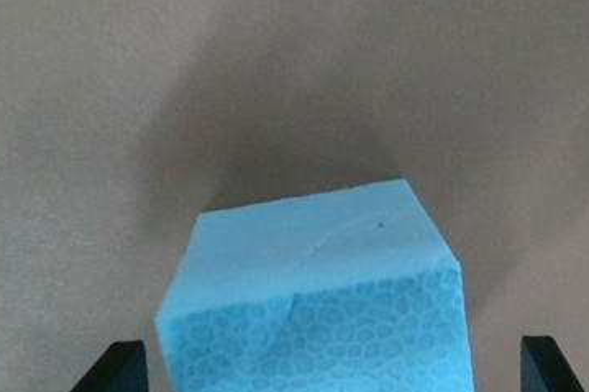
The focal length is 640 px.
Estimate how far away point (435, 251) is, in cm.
12.9
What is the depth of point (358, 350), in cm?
12.5
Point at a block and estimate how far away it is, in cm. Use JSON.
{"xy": [312, 323], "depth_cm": 12.4}
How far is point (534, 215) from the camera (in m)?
0.19
